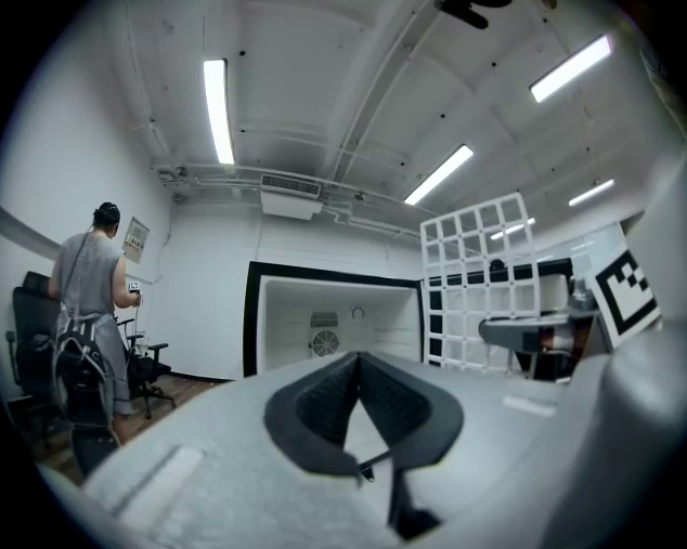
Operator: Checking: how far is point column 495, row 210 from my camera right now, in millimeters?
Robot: Its depth is about 3161 mm.
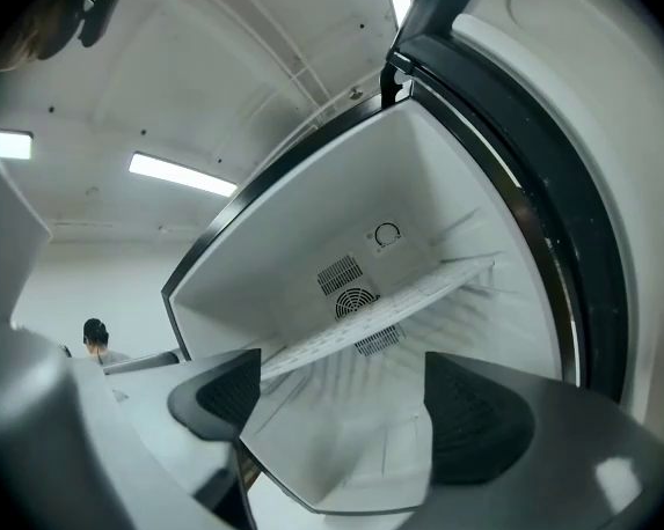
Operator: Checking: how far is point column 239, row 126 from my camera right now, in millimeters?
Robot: Its depth is about 1753 mm.
